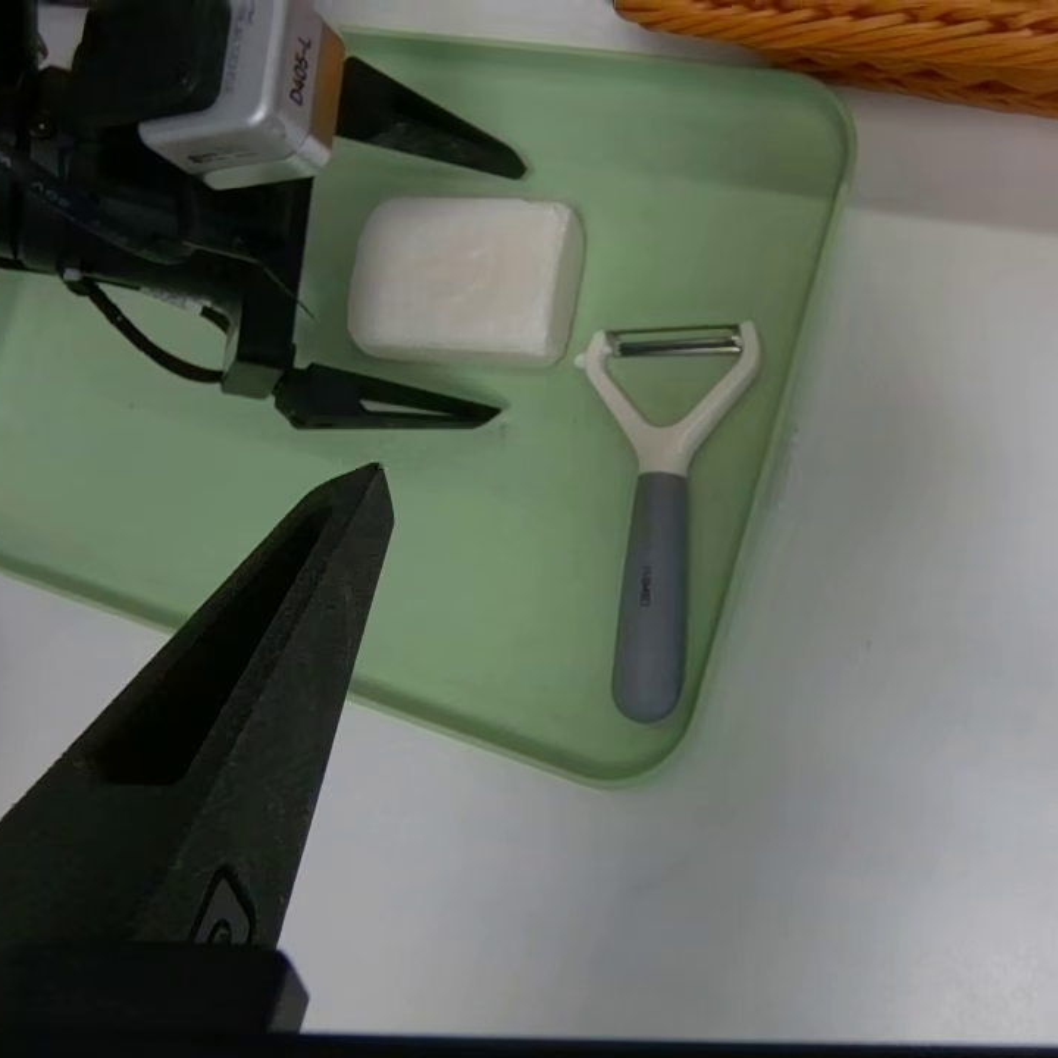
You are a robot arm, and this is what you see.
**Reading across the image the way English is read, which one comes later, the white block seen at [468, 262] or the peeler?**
the peeler

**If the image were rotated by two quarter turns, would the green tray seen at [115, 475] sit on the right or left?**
right

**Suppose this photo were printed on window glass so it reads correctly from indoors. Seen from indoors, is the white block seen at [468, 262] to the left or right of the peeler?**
left

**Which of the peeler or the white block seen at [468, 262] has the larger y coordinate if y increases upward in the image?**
the white block

